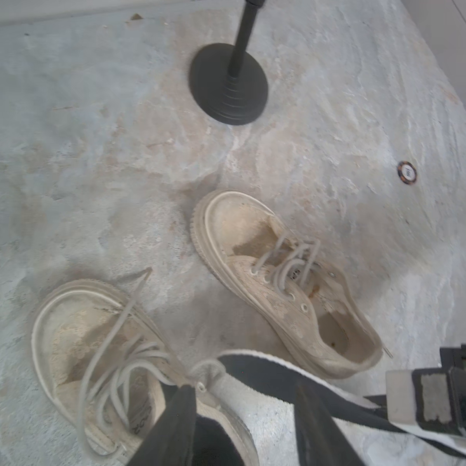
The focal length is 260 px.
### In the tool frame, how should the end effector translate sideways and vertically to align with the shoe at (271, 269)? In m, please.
It's 0.025 m right and 0.047 m down.

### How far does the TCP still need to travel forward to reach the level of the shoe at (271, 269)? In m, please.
Estimated 0.153 m.

